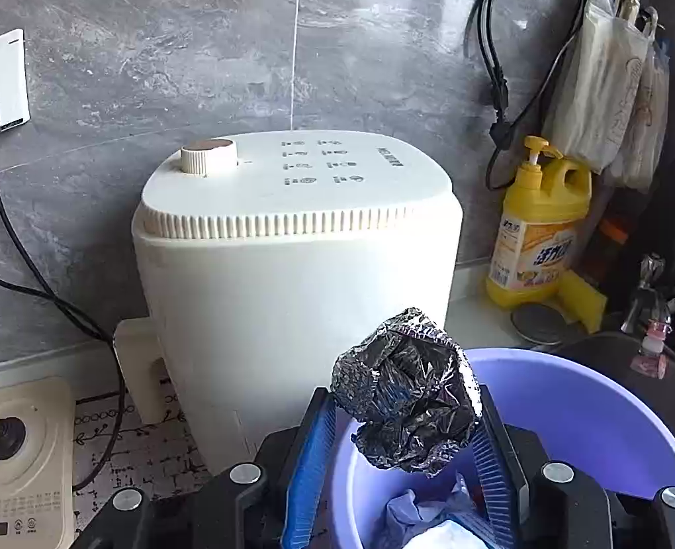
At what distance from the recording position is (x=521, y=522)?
0.06 metres

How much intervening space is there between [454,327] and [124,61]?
0.49 meters

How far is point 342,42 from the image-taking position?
0.36m

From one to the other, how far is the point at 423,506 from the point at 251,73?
39.0 centimetres

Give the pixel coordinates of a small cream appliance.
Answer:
(10, 475)

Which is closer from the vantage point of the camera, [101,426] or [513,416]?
[513,416]

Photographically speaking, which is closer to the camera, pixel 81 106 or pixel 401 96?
pixel 81 106

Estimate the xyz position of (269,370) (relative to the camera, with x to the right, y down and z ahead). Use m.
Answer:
(-0.038, 0.052, 0.217)

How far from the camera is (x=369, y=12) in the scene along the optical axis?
34.7 cm

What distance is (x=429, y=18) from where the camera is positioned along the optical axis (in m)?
0.37

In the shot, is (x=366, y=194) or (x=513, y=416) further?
(x=513, y=416)

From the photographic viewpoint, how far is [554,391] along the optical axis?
225mm

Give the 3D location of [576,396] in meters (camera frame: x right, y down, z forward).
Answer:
(0.149, 0.077, 0.217)

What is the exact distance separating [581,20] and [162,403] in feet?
2.15

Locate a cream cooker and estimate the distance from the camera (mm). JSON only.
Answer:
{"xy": [292, 249], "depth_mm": 182}

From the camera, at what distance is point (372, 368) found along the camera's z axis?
10.4 cm

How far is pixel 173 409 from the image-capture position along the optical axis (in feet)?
1.29

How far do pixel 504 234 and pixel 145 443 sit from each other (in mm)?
494

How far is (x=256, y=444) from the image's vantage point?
0.821 ft

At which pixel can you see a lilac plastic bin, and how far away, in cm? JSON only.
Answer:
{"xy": [618, 422], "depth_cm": 19.5}
